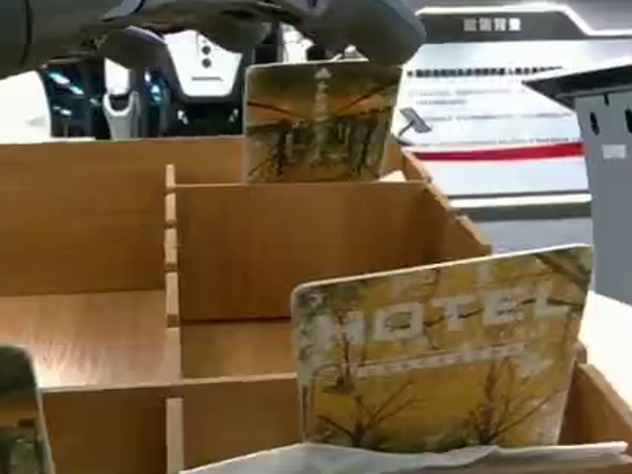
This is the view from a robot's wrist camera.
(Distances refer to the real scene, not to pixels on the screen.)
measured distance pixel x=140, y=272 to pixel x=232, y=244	5 cm
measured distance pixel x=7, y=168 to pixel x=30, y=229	3 cm
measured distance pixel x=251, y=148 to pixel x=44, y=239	10 cm
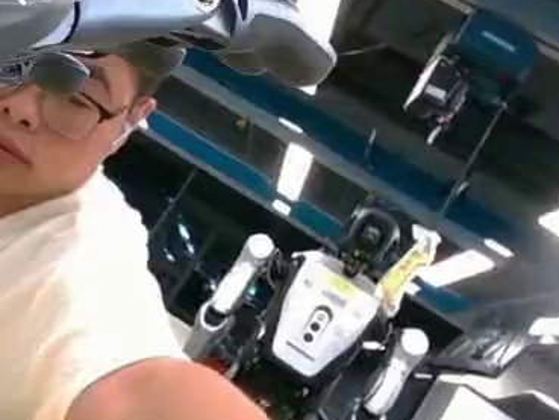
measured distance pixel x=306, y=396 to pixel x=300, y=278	38 cm
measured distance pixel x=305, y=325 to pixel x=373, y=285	26 cm
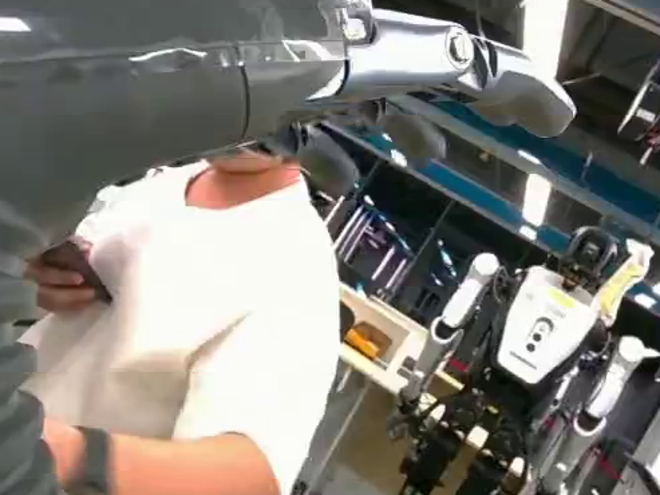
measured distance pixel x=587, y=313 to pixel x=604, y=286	11 cm
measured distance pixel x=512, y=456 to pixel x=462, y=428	19 cm
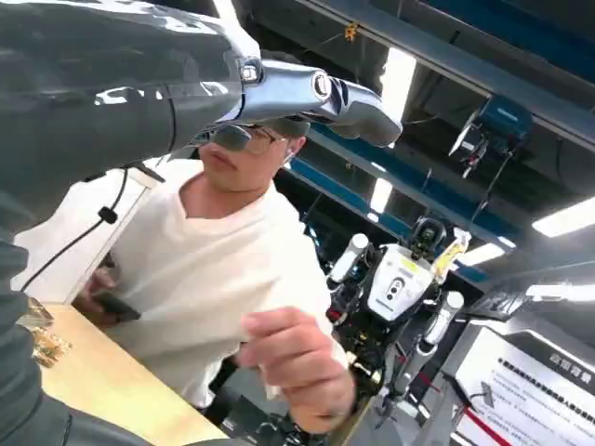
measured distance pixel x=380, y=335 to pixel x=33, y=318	178 cm
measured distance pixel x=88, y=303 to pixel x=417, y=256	167 cm
